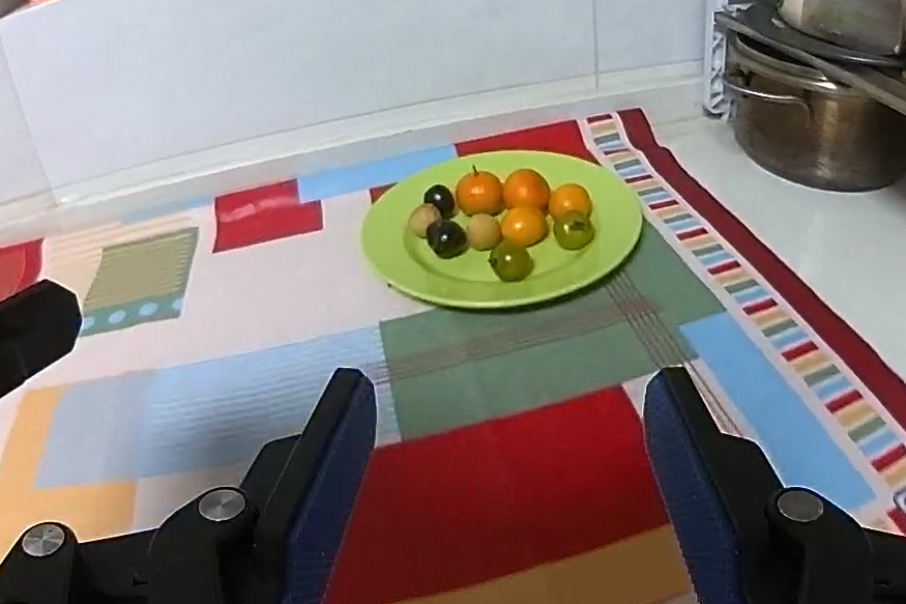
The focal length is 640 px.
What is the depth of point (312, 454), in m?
0.091
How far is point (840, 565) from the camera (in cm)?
6.3
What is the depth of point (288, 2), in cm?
53.6
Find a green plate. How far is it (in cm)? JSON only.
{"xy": [468, 285], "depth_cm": 45.0}
